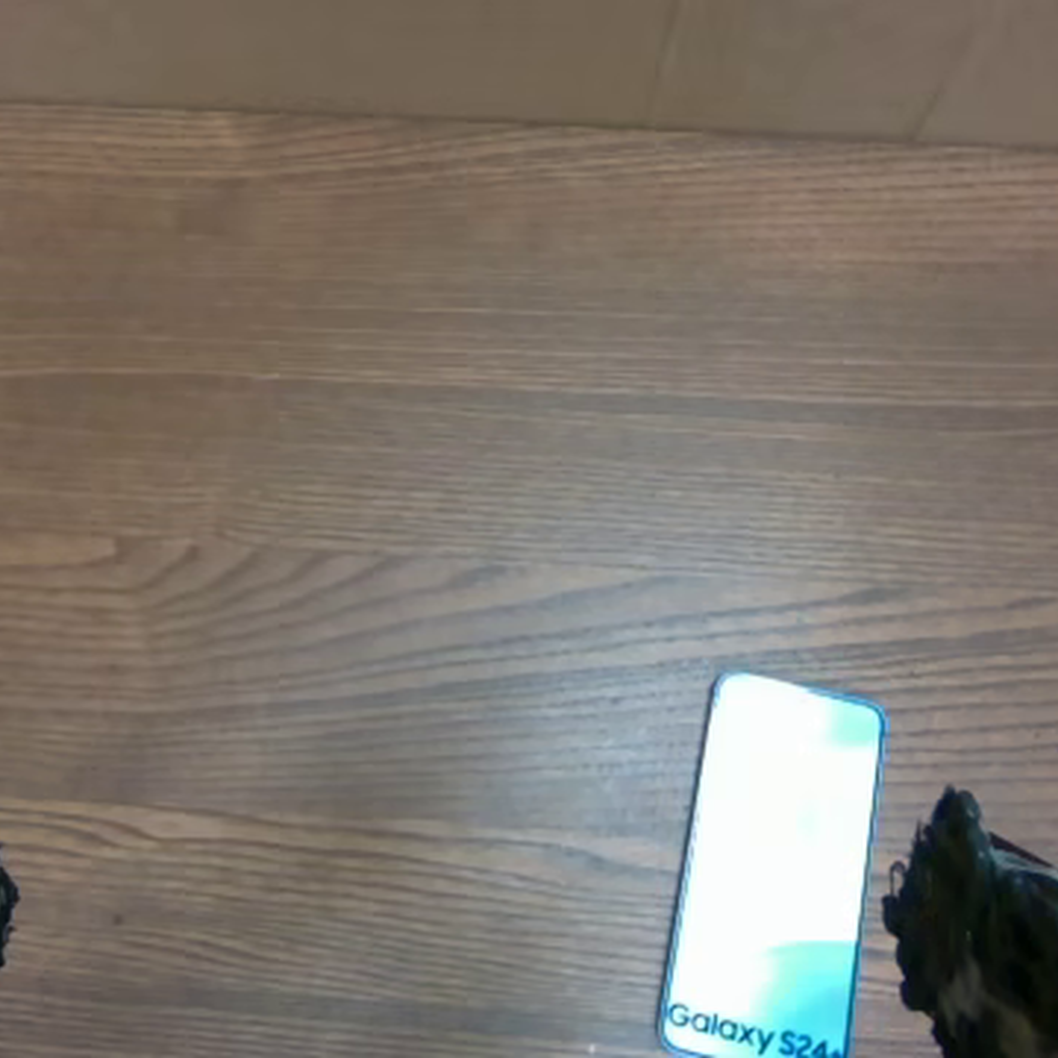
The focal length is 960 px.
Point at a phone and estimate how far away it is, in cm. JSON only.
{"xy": [771, 900], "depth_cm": 39.9}
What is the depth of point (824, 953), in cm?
39.2
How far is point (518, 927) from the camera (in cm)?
40.3
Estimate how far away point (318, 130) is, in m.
0.529
